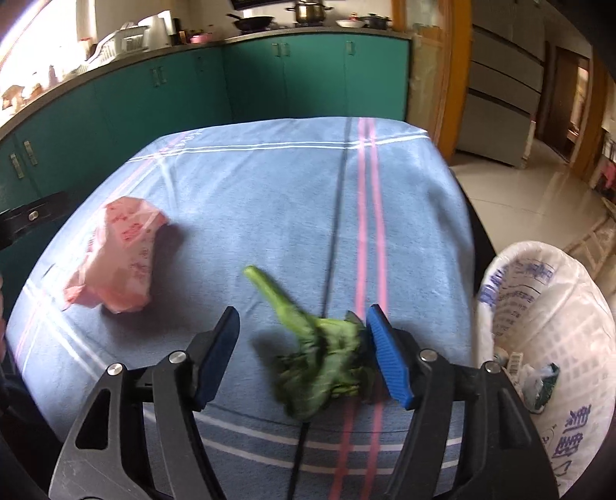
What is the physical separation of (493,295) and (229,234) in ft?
0.711

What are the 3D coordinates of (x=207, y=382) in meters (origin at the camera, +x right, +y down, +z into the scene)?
(-0.034, 0.046, 0.068)

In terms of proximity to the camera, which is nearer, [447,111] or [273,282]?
[273,282]

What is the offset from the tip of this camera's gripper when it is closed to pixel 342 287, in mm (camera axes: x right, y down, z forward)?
(22, -13, 17)

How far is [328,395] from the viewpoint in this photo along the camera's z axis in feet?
0.315

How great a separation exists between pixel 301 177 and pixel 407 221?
0.114 meters

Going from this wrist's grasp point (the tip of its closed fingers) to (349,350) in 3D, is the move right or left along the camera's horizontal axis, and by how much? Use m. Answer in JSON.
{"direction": "right", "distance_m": 0.020}

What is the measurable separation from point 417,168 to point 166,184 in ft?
0.982

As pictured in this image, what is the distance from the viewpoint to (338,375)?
0.322 ft

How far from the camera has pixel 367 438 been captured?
3.33 inches

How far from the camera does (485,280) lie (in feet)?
0.496

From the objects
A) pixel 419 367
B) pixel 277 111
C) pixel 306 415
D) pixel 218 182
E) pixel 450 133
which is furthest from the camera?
pixel 277 111

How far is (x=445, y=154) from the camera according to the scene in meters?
1.130

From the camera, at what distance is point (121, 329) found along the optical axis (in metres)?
0.126

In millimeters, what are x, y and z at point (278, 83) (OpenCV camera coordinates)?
(-188, -1153, 1348)

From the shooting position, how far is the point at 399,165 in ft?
0.775

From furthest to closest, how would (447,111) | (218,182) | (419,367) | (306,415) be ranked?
(447,111) → (218,182) → (306,415) → (419,367)

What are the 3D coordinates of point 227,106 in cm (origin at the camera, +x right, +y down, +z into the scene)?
(-57.0, -104.2, 143.5)

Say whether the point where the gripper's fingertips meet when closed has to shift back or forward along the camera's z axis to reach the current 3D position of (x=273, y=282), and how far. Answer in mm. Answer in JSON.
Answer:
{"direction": "forward", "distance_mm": 22}

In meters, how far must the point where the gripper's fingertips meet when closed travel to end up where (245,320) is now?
0.038

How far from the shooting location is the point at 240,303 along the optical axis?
5.57 inches

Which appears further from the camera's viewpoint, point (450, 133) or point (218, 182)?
point (450, 133)

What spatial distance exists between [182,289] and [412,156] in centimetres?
26.3

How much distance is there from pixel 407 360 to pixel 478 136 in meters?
1.842

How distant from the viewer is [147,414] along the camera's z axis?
90 mm

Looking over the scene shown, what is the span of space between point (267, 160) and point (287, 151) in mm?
31

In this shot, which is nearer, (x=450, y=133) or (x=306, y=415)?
(x=306, y=415)
